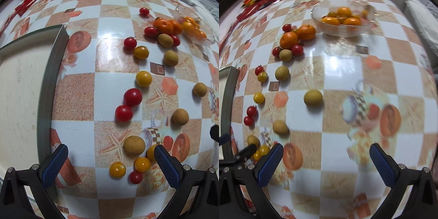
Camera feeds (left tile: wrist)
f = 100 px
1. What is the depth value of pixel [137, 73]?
0.125 m
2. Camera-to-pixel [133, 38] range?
0.124 m
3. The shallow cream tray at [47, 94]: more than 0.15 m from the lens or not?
nope
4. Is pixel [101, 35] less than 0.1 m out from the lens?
nope
